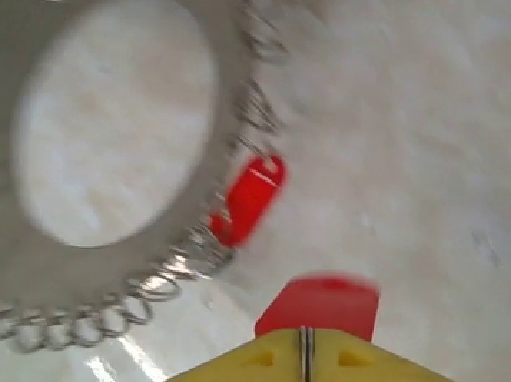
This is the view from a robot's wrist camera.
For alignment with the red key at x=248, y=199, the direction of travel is left.
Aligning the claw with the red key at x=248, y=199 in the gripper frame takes 1.1 in left and 2.6 in down.
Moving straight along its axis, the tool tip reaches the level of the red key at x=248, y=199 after 6.3 in.
